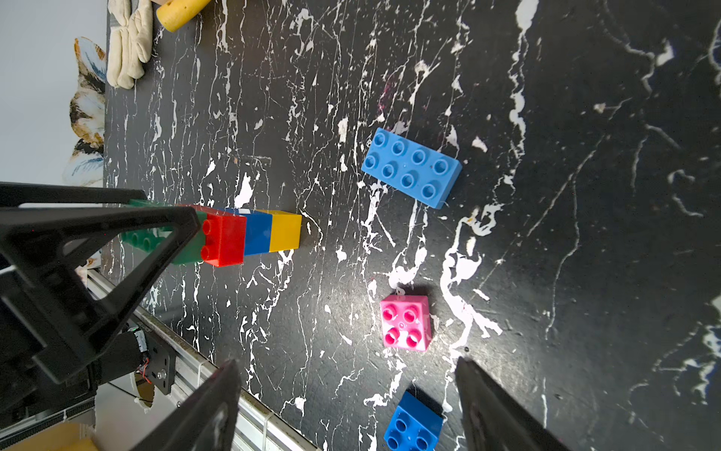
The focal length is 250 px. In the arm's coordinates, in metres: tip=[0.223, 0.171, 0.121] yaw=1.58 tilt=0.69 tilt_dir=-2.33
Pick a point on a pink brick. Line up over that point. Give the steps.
Pink brick: pixel (404, 311)
Where the gripper would land: (420, 306)
Gap right in the image ≈ -0.011 m
Gap up in the image ≈ -0.003 m
Image right, in the arm's axes = (cos(yaw), sin(yaw)) = (cos(1.58), sin(1.58)) = (-0.009, 1.000)
Image up, in the arm's axes = (-sin(yaw), cos(yaw)) = (-1.000, -0.009)
Move = gap right × image right + gap up × image up = -0.011 × (-0.009, 1.000) + (-0.003) × (-1.000, -0.009) = (0.003, -0.011) m
Goal = tip + move = (0.223, 0.171) + (0.003, -0.011) = (0.226, 0.160) m
Length of the move = √(0.003² + (-0.011)²) = 0.011 m
Lined up to begin with (within 0.02 m)? 0.011 < 0.02, so yes
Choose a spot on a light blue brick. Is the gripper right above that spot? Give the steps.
Light blue brick: pixel (417, 170)
Where the gripper would land: (420, 306)
Gap right in the image ≈ -0.003 m
Gap up in the image ≈ 0.088 m
Image right, in the arm's axes = (cos(yaw), sin(yaw)) = (cos(1.58), sin(1.58)) = (-0.009, 1.000)
Image up, in the arm's axes = (-sin(yaw), cos(yaw)) = (-1.000, -0.009)
Move = gap right × image right + gap up × image up = -0.003 × (-0.009, 1.000) + 0.088 × (-1.000, -0.009) = (-0.088, -0.004) m
Goal = tip + move = (0.223, 0.171) + (-0.088, -0.004) = (0.135, 0.167) m
Length of the move = √((-0.088)² + (-0.004)²) = 0.088 m
Lined up (within 0.02 m)? 0.088 ≥ 0.02, so no
